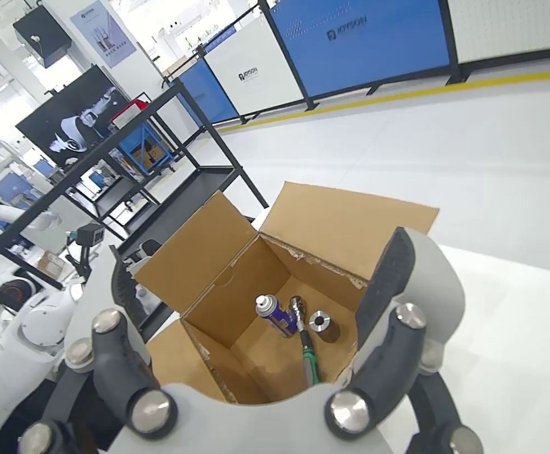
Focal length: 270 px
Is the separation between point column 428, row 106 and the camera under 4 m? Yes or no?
yes
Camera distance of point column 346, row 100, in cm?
287.5 cm
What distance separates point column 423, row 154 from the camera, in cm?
167.3 cm
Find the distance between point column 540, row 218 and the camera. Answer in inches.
42.2 in
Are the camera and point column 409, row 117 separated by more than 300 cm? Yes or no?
no
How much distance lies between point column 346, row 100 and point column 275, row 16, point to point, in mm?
1124 mm
